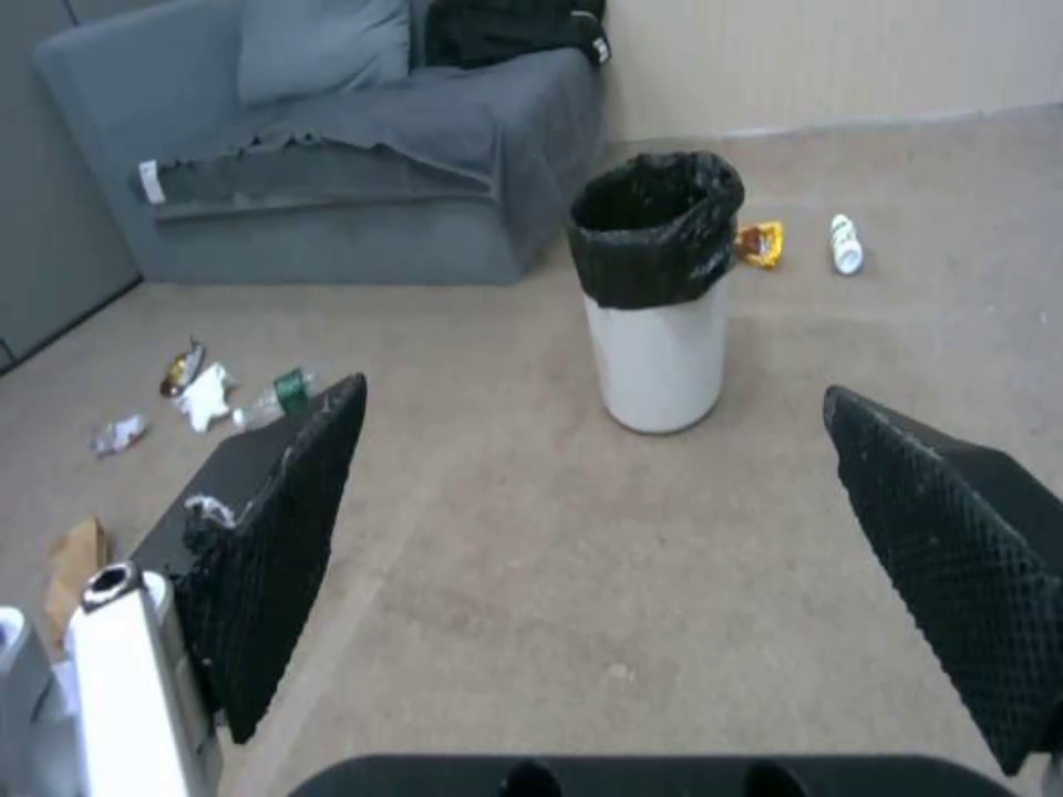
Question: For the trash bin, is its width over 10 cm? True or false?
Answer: true

